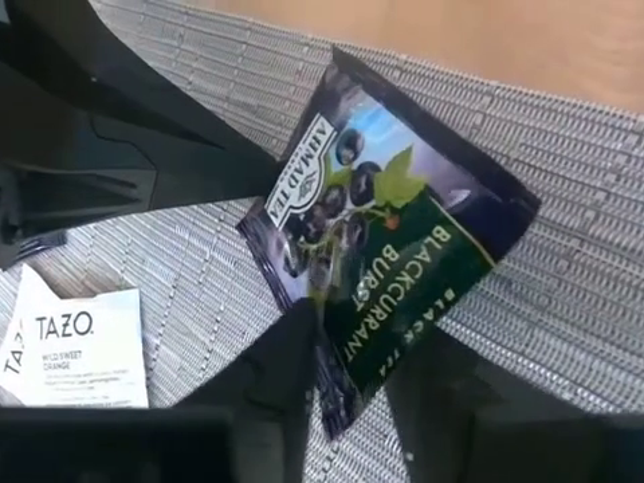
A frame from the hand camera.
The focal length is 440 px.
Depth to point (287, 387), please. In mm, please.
About 61 mm
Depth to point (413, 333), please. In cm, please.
About 8.5 cm
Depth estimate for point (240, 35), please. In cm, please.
About 14.2 cm
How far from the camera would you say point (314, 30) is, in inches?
About 5.1 in
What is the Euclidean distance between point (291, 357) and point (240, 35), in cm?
About 11.6 cm
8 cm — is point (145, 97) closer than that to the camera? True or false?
False
